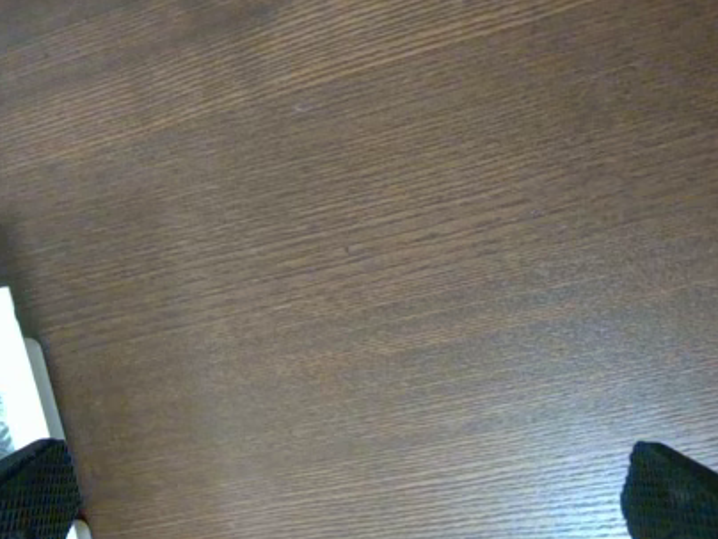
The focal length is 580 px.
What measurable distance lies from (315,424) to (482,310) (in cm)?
10.2

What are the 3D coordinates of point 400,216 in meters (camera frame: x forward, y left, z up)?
(0.286, -0.020, 0.026)

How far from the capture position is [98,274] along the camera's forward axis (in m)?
0.30

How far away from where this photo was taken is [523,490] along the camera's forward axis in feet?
0.94

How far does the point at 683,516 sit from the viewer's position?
80 mm

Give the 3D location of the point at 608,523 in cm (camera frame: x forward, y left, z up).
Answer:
(28.3, -12.1, -12.3)

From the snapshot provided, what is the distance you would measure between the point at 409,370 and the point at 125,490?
16.8 cm

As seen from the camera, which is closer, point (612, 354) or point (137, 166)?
point (612, 354)

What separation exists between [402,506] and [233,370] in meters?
0.11

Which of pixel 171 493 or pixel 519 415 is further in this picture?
pixel 171 493

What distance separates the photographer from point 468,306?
0.934ft

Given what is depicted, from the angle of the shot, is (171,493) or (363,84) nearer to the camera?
(363,84)

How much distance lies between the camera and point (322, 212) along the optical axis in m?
0.29

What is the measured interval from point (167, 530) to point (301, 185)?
19.8 cm

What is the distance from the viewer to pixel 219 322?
0.982 feet

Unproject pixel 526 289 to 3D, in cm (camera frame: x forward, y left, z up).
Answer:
(28.1, -8.1, -0.9)

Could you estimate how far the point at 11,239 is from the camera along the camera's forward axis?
0.31 m

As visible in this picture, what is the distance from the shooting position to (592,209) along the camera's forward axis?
276mm

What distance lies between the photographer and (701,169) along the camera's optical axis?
10.62 inches

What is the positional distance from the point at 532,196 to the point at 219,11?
0.18m

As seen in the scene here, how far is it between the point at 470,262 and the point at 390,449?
0.10 metres
